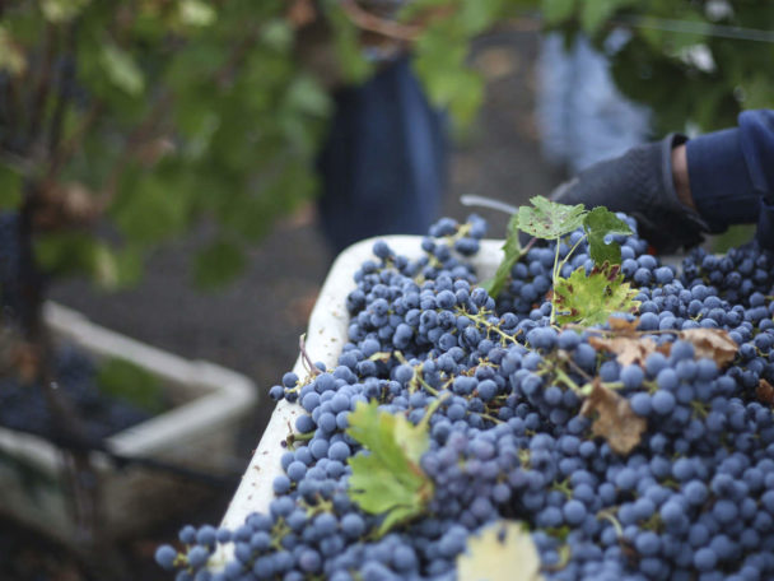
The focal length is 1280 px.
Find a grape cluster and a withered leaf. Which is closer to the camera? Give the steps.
Grape cluster: at (737, 272), depth ~ 113.2 cm
Withered leaf: at (614, 419), depth ~ 91.1 cm
Compare the depths: 91.1 < 113.2
Closer: withered leaf
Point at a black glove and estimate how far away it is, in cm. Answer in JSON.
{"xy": [639, 194], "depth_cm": 119.3}
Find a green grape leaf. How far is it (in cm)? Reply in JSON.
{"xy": [388, 465], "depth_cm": 90.6}
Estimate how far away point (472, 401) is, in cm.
96.6
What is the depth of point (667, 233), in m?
1.203
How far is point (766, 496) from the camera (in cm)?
89.8
